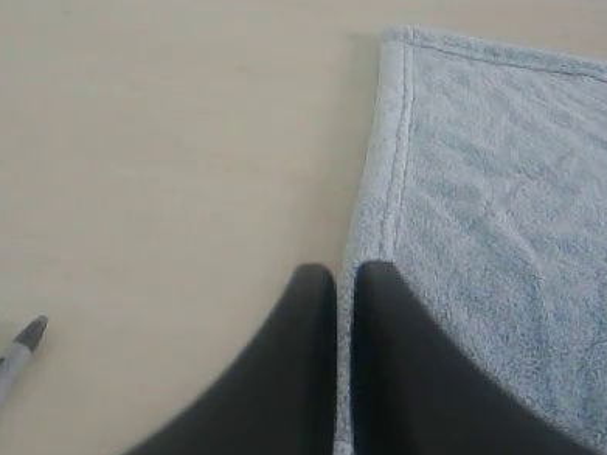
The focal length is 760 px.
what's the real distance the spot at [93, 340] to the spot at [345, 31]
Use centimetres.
31.8 cm.
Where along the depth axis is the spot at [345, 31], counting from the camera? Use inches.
22.0 in.
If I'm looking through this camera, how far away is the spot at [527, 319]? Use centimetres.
35.7 cm.
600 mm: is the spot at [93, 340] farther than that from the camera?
No.
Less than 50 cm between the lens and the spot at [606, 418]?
Yes.
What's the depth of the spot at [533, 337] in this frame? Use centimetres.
35.0 cm.
